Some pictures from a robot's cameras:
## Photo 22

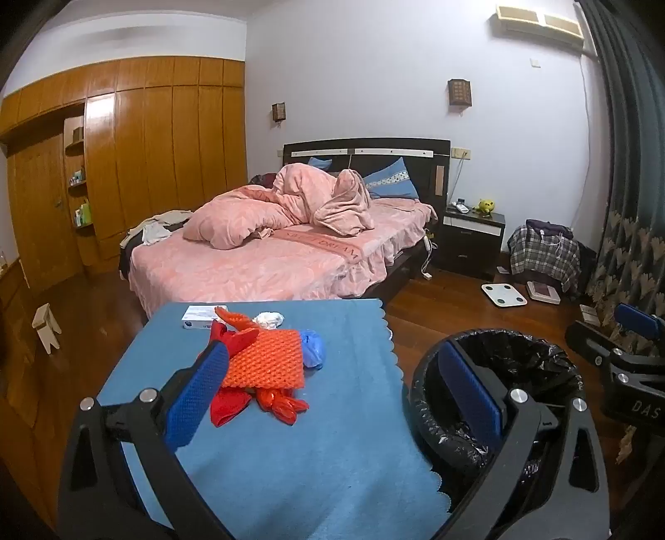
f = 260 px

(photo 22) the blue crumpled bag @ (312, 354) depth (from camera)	40 centimeters
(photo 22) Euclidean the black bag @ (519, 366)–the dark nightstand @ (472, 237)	147 centimeters
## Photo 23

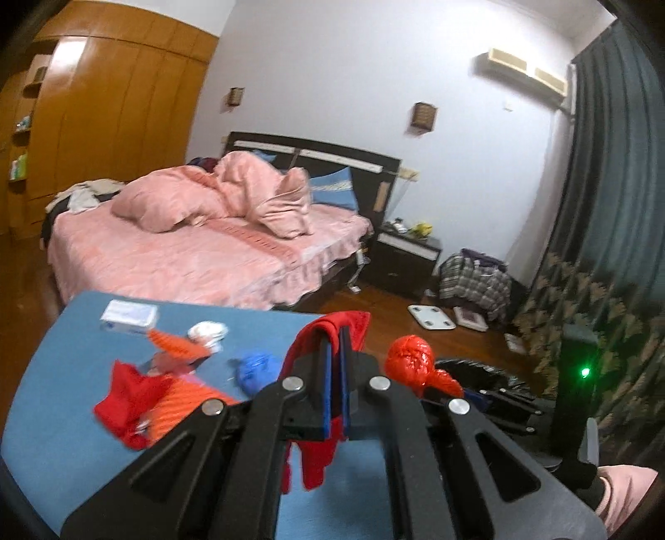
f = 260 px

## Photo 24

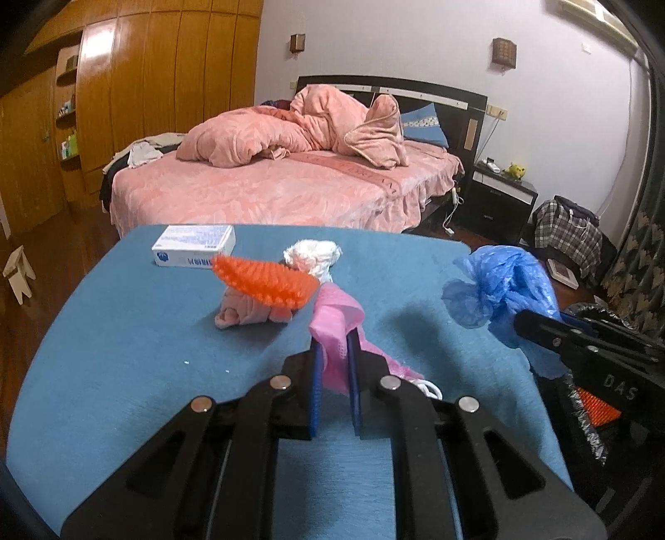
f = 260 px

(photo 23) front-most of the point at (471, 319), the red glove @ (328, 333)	the red glove @ (328, 333)
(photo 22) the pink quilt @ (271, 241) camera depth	121 centimeters
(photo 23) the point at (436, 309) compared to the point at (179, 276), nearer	the point at (179, 276)
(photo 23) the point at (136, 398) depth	20 centimeters
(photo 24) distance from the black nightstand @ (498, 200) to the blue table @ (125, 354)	190 centimeters
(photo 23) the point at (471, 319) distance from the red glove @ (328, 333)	203 centimeters
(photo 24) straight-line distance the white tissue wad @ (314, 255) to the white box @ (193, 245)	15 centimeters
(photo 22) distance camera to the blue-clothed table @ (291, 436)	30 centimeters
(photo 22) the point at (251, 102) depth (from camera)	295 centimeters
